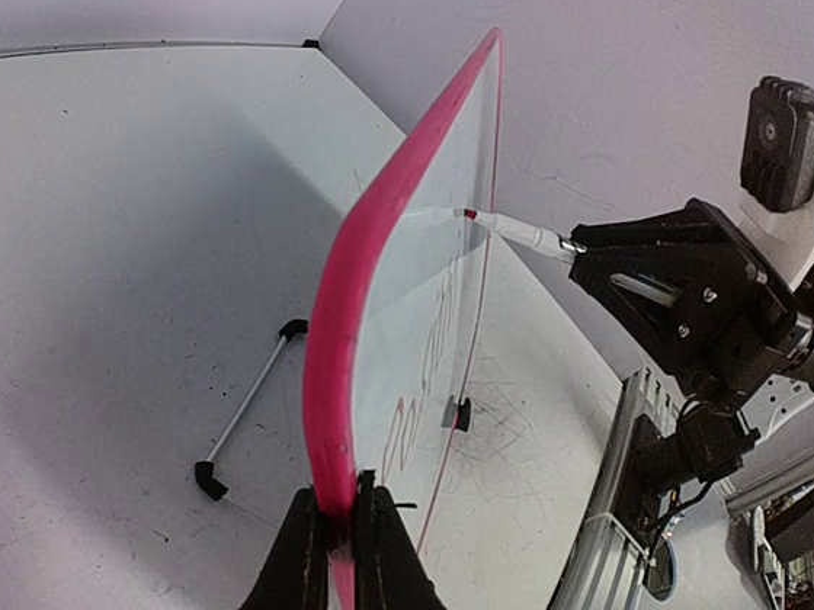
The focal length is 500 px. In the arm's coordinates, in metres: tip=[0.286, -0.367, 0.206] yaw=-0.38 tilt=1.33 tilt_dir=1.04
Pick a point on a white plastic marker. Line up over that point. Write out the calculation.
White plastic marker: at (515, 231)
Where the gripper would land: (149, 588)
Offset right in the picture: about 0.070 m
Offset up in the picture: about 0.118 m
Picture right, in the arm's axes = (cos(yaw), sin(yaw)) = (cos(-0.38), sin(-0.38)) = (0.929, -0.371)
Picture up, in the arm's axes = (-sin(yaw), cos(yaw)) = (0.371, 0.929)
Move = offset right * picture right + offset up * picture up = 0.070 * (0.929, -0.371) + 0.118 * (0.371, 0.929) = (0.109, 0.084) m
Goal = tip + move = (0.286, -0.367) + (0.109, 0.084) = (0.395, -0.283) m
Distance to move = sqrt(0.109^2 + 0.084^2) = 0.138 m
Already lined up (within 0.02 m)? 0.138 >= 0.02, so no
